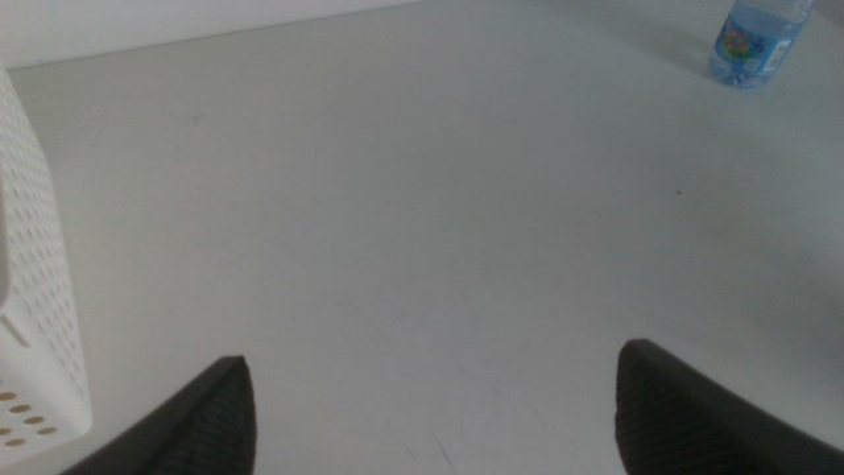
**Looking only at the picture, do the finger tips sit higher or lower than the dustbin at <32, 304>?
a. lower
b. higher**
a. lower

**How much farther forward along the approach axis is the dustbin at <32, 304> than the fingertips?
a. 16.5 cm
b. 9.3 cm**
a. 16.5 cm

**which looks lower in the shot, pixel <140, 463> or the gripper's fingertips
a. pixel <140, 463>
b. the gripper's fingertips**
a. pixel <140, 463>

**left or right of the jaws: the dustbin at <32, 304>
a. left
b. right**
a. left

